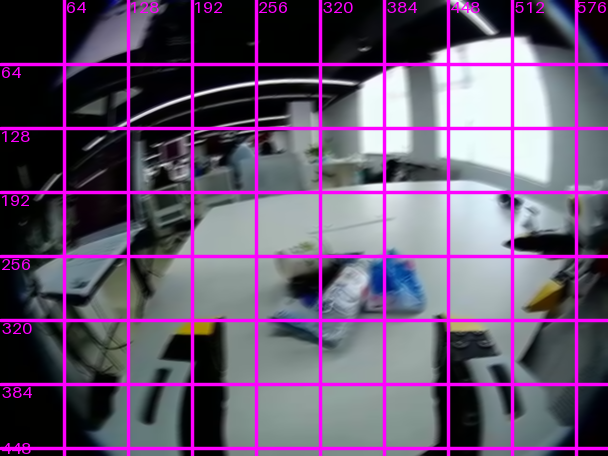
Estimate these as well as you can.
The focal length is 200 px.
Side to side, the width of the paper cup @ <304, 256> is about 0.061m.
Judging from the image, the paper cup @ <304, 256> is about 0.099m long.
